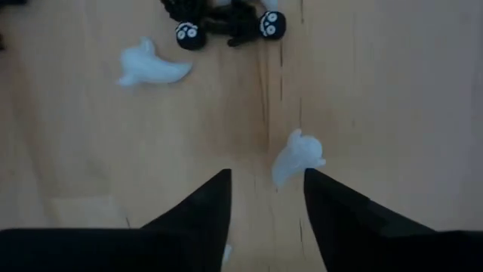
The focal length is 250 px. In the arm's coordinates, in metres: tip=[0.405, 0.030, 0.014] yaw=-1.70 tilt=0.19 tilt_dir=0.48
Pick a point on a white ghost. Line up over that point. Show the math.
White ghost: pixel (296, 157)
Going straight down, the gripper lands at: (267, 166)
Gap right in the picture: about 0.014 m
Gap up in the picture: about 0.006 m
Picture right, in the arm's axes = (cos(yaw), sin(yaw)) = (cos(-1.70), sin(-1.70)) = (-0.129, -0.992)
Picture up, in the arm's axes = (-sin(yaw), cos(yaw)) = (0.992, -0.129)
Move = gap right * picture right + gap up * picture up = 0.014 * (-0.129, -0.992) + 0.006 * (0.992, -0.129) = (0.004, -0.015) m
Goal = tip + move = (0.405, 0.030) + (0.004, -0.015) = (0.409, 0.015) m
Length of the move = sqrt(0.004^2 + (-0.015)^2) = 0.016 m
Lined up before moving (within 0.02 m)? 0.016 < 0.02, so yes
